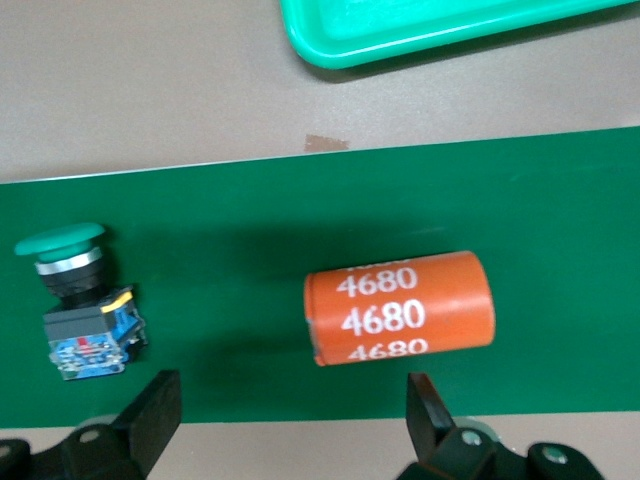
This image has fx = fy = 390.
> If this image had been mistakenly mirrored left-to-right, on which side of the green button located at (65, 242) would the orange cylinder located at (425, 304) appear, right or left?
Left
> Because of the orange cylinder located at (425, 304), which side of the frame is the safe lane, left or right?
Left
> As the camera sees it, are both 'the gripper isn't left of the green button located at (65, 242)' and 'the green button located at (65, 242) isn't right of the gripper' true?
Yes
